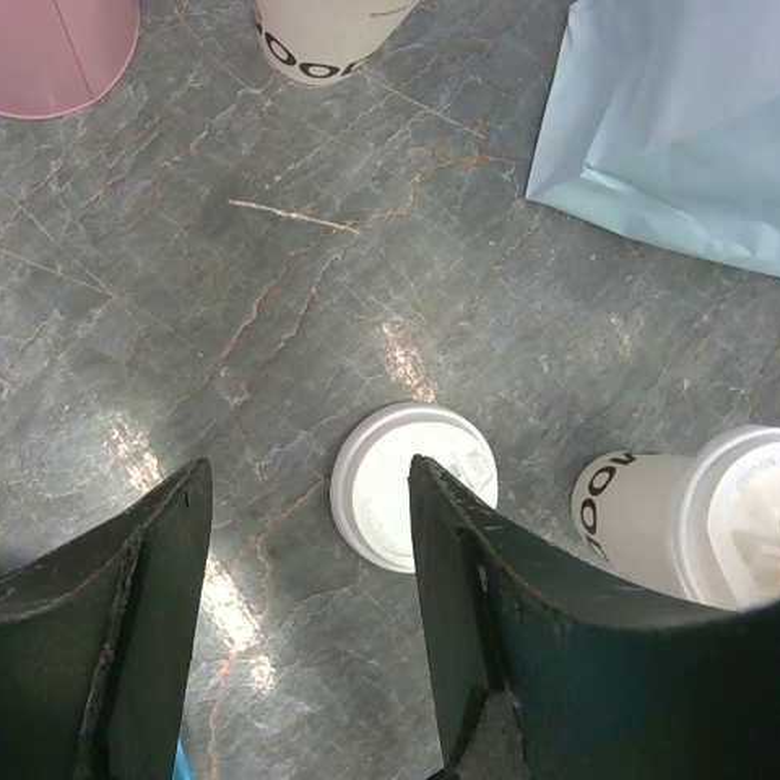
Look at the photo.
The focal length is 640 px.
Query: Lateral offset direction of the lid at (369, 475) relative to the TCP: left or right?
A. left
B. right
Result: B
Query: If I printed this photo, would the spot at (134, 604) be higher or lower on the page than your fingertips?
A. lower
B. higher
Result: A
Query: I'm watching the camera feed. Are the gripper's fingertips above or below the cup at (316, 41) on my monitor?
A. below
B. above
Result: A
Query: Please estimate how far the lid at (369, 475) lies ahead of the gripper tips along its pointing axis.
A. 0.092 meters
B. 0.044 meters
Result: A
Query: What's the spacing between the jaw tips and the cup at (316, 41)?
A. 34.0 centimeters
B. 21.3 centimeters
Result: B
